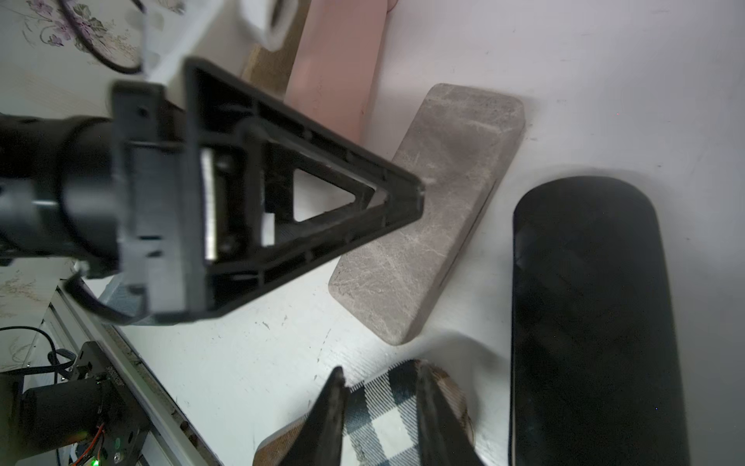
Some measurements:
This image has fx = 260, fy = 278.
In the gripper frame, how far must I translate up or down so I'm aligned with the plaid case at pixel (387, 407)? 5.4cm down
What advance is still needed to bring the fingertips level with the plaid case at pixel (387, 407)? approx. 2.4cm
